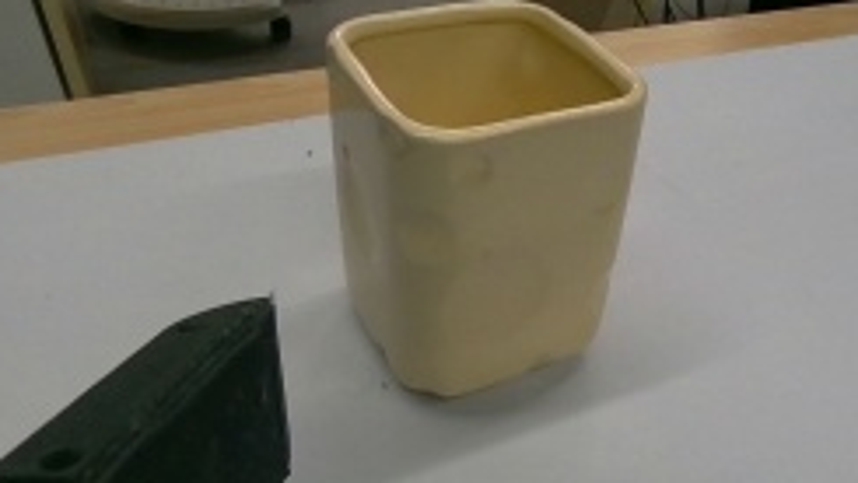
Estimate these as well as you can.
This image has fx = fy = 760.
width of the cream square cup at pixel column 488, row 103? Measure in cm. Just about 9.4 cm.
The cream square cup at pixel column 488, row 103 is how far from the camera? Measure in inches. The camera is 11.1 in from the cream square cup at pixel column 488, row 103.
